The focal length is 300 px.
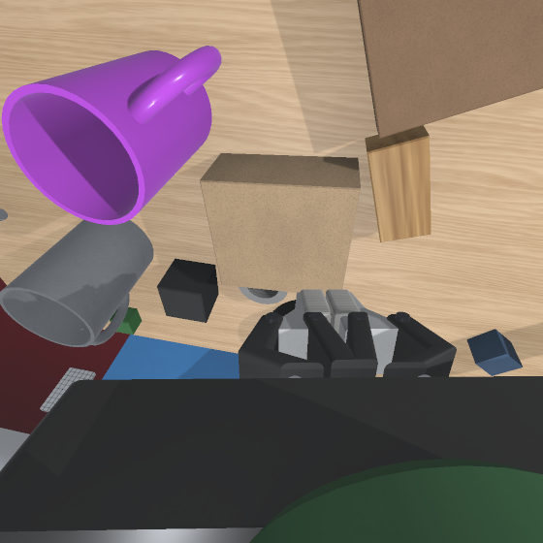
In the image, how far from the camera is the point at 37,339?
6.728 ft

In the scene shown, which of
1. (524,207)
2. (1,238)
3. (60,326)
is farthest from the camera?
(1,238)

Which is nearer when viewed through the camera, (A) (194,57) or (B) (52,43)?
(A) (194,57)

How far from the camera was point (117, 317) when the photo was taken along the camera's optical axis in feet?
1.044

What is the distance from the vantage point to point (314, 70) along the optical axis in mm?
181

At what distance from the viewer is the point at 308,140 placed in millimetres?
209

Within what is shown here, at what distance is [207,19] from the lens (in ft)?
0.569

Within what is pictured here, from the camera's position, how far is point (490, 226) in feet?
0.748

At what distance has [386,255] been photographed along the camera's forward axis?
26.3 centimetres

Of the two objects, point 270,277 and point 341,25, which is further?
point 270,277

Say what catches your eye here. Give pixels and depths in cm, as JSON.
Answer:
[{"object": "box", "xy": [281, 219], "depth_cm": 20.0}, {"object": "block", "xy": [400, 183], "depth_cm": 19.1}, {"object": "cube", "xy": [189, 290], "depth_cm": 27.9}, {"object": "mug", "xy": [90, 150], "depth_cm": 18.3}]

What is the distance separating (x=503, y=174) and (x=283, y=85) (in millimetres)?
159

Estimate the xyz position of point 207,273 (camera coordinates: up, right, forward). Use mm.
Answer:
(-2, -63, 296)

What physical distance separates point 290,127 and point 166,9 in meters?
0.097

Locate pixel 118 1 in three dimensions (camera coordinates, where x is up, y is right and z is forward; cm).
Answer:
(15.9, -9.0, 17.5)

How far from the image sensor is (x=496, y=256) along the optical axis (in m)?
0.244

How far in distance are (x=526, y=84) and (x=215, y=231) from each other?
19.2cm
